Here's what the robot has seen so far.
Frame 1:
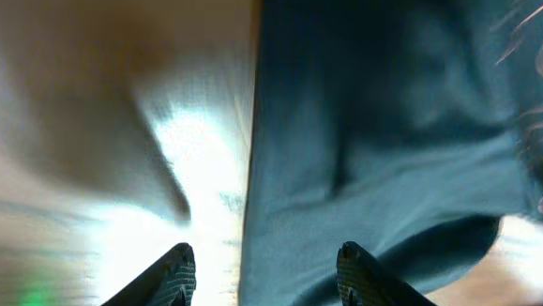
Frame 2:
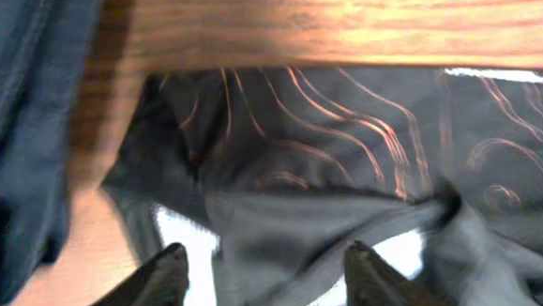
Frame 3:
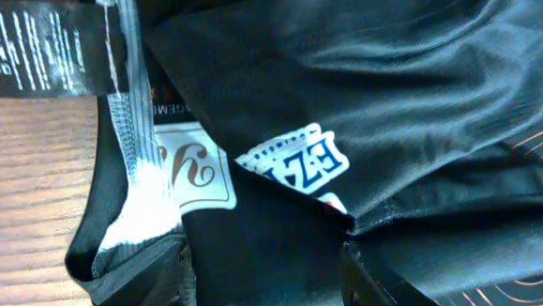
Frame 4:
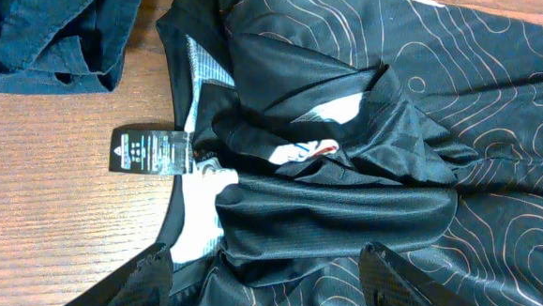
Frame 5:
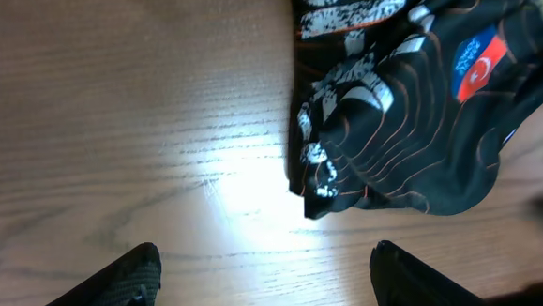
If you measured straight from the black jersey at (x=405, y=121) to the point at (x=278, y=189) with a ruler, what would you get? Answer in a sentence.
It comes to 10.7 centimeters.
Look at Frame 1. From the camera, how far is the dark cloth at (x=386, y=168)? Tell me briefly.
About 11.7 centimeters from the camera.
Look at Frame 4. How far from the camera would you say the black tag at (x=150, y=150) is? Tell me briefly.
Close to 21.2 centimeters.
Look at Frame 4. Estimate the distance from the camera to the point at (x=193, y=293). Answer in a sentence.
It's about 22.0 centimeters away.
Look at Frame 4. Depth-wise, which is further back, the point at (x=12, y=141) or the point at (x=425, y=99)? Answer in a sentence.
The point at (x=425, y=99) is deeper.
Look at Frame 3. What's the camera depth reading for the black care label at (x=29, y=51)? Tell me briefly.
Estimated at 9.8 centimeters.
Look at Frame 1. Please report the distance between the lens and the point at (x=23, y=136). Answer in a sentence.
That's 6.8 centimeters.
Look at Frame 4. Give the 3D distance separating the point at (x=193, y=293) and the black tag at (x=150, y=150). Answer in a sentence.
That's roughly 10.7 centimeters.
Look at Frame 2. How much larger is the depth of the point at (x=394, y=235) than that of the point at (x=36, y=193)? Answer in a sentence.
Depth difference is 5.8 centimeters.
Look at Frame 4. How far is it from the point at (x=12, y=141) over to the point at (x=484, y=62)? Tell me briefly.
Estimated: 36.7 centimeters.
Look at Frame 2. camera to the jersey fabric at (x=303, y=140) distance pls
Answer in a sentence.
The depth is 15.2 centimeters.
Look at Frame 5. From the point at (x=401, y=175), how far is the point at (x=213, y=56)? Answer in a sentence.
It comes to 12.5 centimeters.
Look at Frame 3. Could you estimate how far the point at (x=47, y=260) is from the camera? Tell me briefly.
Roughly 12.5 centimeters.
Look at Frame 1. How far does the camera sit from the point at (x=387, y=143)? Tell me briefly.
10.9 centimeters or so.
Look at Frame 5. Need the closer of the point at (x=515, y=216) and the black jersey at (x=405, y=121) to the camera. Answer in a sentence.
That would be the black jersey at (x=405, y=121).
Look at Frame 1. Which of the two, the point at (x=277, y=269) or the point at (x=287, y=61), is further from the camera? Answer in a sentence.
The point at (x=277, y=269) sits farther back.
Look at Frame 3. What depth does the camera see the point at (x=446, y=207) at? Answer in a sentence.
It's about 13.9 centimeters away.
